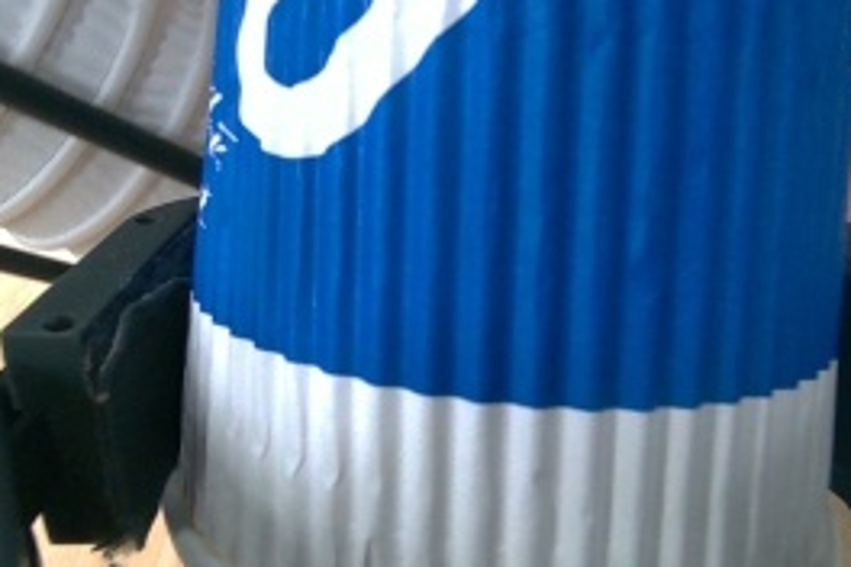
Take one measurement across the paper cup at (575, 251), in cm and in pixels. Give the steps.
Physical size: about 5.9 cm
Opposite edges: (197, 234), (841, 264)
Size in pixels = sqrt((841 - 197)^2 + (264 - 234)^2) = 645 px
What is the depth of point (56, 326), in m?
0.07
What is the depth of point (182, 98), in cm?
14.0
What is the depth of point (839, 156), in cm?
6.1
